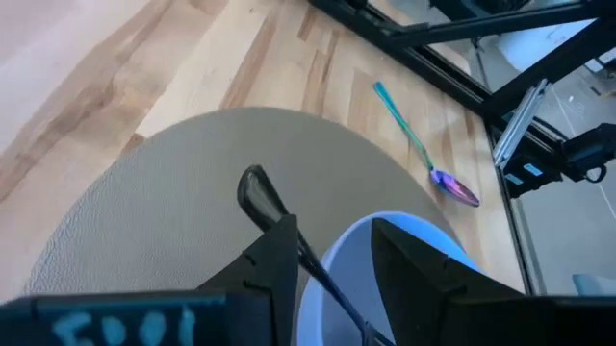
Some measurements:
| the utensil at (258, 196) separation from fingertips | 3.4 cm |
| the spoon at (423, 153) depth along approach from the gripper tips | 31.0 cm |
| lateral correction for the spoon at (423, 153) | 14.0 cm right |
